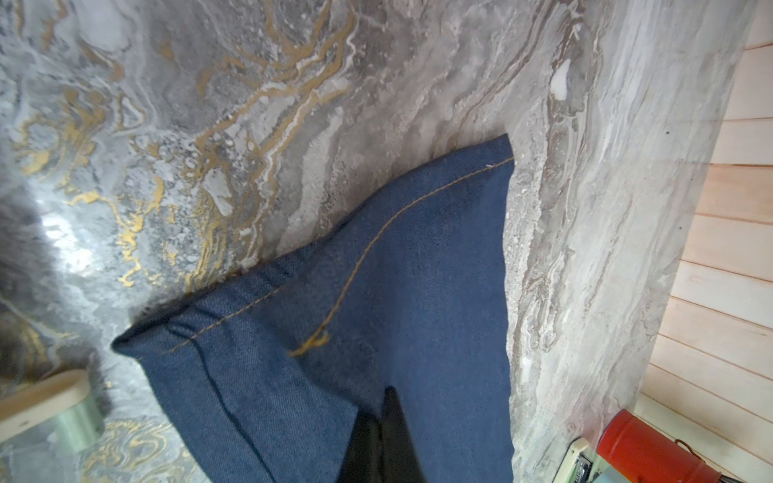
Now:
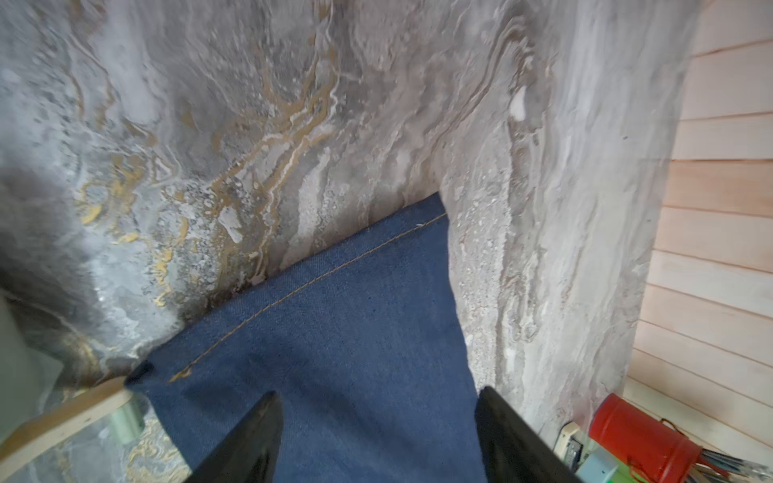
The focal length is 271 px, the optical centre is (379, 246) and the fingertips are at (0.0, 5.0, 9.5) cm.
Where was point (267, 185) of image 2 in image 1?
[265, 147]
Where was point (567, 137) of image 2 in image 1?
[608, 126]
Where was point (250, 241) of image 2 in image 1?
[242, 215]
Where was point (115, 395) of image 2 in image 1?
[65, 392]
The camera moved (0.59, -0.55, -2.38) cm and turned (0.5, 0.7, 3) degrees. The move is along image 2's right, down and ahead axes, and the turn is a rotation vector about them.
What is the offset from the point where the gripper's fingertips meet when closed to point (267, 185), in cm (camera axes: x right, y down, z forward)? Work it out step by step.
Match in image 1: (265, 147)
Lens distortion: small
With the camera's turn undone = (265, 147) rotated by (-0.5, -0.7, -3) degrees = (256, 155)
Disparity in y = 155 - 185 = -30 px
Pixels from centre = 155 - 246 = -91 px
Depth = (focal length * move down - pixels from centre * move ahead) / disparity = (271 * (-0.55) - (-91) * (-2.38)) / (-30) = (-149.05 - 216.58) / (-30) = -365.63 / (-30) = 12.2 cm
Right of the camera: about -5.0 cm
Down from the camera: about -2.6 cm
Offset = (right, down, depth) - fingertips = (-5.0, -2.6, 12.2) - (0.0, 5.0, 9.5) = (-5.0, -7.6, 2.7) cm
Between the fingers? no
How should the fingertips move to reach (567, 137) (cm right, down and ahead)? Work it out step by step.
Match in image 1: (608, 126)
Lens distortion: small
With the camera's turn undone = (608, 126) rotated by (-0.5, -0.7, -3) degrees = (595, 118)
Disparity in x = 595 - 567 = 28 px
Pixels from centre = 595 - 379 = 216 px
Depth = (focal length * move right - pixels from centre * move ahead) / disparity = (271 * 0.59 - 216 * (-2.38)) / 28 = (159.89 - (-514.08)) / 28 = 673.97 / 28 = 24.1 cm
Right of the camera: about 16.7 cm
Down from the camera: about -9.1 cm
Offset = (right, down, depth) - fingertips = (16.7, -9.1, 24.1) - (0.0, 5.0, 9.5) = (16.7, -14.1, 14.6) cm
Between the fingers? no
